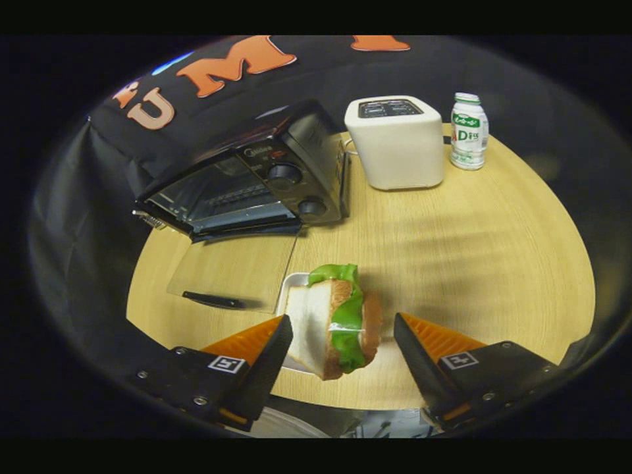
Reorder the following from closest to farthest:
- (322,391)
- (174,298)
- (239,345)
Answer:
(239,345), (322,391), (174,298)

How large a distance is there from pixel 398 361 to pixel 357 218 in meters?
0.250

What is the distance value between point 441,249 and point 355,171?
249 millimetres

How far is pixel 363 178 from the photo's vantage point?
0.397 m

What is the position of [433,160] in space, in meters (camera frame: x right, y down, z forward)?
(0.172, -0.136, 0.270)

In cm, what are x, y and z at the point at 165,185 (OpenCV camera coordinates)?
(-24.6, -9.7, 27.5)

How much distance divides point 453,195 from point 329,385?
384 mm

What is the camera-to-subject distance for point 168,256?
50.1cm

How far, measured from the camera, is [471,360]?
2.28 inches

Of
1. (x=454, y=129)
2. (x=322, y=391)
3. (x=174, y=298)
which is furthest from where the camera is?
(x=174, y=298)

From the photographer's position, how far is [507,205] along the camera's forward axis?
25.6cm

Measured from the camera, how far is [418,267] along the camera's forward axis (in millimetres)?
261

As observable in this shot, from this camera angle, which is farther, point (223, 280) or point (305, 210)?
point (223, 280)

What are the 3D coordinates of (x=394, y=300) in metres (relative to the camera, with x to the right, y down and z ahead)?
(0.097, 0.092, 0.248)

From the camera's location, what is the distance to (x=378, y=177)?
1.085 ft

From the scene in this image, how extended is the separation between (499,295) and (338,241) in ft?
0.831

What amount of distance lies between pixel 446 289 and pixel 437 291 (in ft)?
0.039

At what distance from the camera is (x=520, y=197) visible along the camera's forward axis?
251 millimetres

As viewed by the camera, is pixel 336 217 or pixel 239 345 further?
pixel 336 217

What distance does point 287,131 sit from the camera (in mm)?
197

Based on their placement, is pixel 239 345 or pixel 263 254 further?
pixel 263 254

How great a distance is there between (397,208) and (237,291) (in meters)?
0.313

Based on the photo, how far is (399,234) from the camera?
0.988ft
